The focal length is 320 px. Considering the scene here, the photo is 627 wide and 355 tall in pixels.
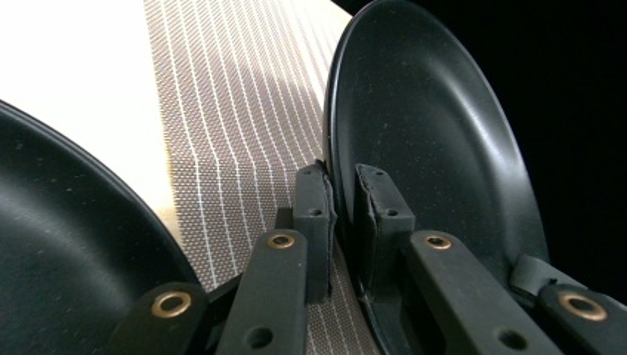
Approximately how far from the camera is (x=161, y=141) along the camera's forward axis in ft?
0.550

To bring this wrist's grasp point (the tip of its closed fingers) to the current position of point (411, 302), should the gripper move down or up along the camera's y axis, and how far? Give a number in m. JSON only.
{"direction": "down", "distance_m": 0.020}

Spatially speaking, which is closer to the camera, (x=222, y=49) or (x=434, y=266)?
(x=434, y=266)

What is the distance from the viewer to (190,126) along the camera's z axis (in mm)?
184

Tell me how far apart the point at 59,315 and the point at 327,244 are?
0.307 ft

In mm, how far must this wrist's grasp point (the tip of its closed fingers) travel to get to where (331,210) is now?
26

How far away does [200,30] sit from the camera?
0.226 m

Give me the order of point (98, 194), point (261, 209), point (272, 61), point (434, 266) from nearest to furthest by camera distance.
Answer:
point (434, 266)
point (98, 194)
point (261, 209)
point (272, 61)

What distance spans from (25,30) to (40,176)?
0.295 ft

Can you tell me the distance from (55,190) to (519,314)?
0.421 feet

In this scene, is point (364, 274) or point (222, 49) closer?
point (364, 274)

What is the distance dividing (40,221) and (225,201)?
86 mm

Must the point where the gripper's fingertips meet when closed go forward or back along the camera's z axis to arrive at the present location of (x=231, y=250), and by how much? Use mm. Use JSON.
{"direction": "forward", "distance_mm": 56}

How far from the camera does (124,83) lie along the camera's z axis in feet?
0.548

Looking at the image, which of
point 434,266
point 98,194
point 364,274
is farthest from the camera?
point 98,194

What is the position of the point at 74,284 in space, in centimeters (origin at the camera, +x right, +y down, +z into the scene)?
(-8.0, 3.6, 10.7)

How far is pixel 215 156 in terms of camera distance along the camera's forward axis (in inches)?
7.40

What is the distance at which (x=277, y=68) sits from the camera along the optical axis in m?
0.274

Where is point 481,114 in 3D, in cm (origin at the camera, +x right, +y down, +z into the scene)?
(12.0, -4.5, 22.8)

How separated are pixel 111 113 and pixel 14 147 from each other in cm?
6.4

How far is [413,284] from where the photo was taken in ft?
0.234

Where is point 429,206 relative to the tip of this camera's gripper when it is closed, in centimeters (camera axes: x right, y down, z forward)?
(5.7, 0.9, 7.0)

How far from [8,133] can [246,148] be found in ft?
0.404

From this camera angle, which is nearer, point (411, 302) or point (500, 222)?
point (411, 302)

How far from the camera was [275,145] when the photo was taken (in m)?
0.230

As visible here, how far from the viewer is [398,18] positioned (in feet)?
0.629

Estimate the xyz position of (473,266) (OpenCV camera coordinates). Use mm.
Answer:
(32, 18, 63)
